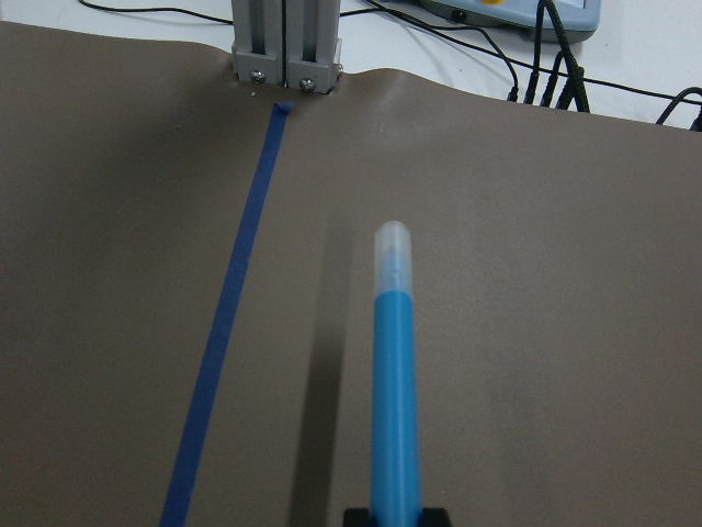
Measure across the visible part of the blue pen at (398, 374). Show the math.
Real size ≈ 1.4 cm
Edge pixels: (373, 374), (414, 374)
Size in the image = 414 - 373 = 41 px
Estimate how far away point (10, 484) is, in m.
0.21
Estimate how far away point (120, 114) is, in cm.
32.0
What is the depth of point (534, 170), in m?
0.33
